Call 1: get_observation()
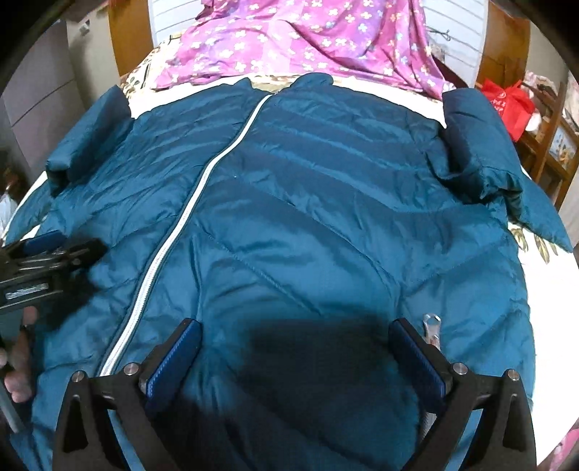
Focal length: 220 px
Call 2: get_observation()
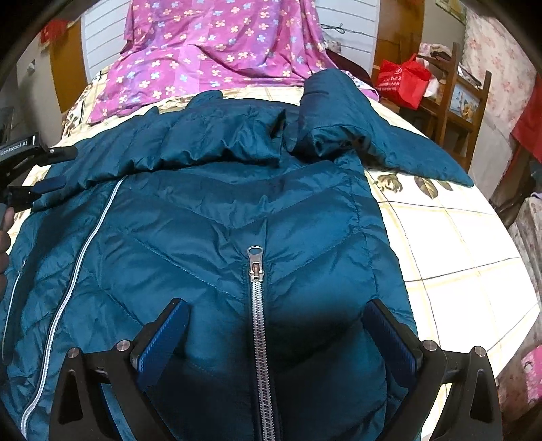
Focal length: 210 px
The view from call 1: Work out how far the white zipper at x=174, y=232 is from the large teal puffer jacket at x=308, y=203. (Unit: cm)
roughly 9.1cm
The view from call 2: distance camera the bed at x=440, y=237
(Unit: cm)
roughly 18.0cm
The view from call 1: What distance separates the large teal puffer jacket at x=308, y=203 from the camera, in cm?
roughly 14.0cm
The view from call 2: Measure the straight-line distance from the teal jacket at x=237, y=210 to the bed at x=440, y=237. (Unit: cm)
roughly 22.1cm
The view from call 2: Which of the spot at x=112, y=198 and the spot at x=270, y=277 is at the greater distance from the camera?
the spot at x=112, y=198
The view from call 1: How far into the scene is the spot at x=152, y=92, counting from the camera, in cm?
roughly 53.3cm
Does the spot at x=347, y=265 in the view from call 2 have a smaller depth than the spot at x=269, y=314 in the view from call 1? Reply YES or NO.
NO
